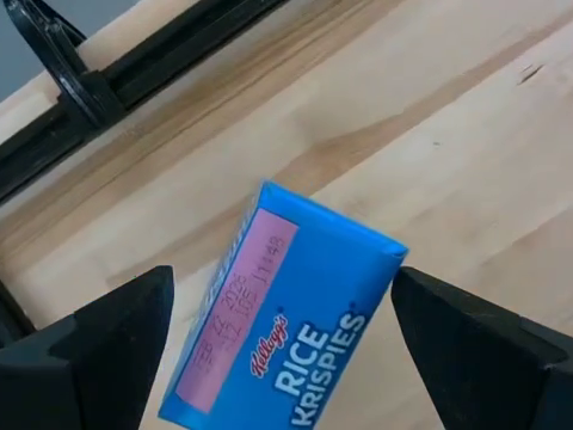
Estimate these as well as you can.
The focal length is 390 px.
> What do the fingertips have to move, sideways, up/down and forward/back, to reach the black rail near column 108, row 88? No need to be exact. Reply in plain English.
To get to the black rail near column 108, row 88: 3in to the left, 2in up and 4in forward.
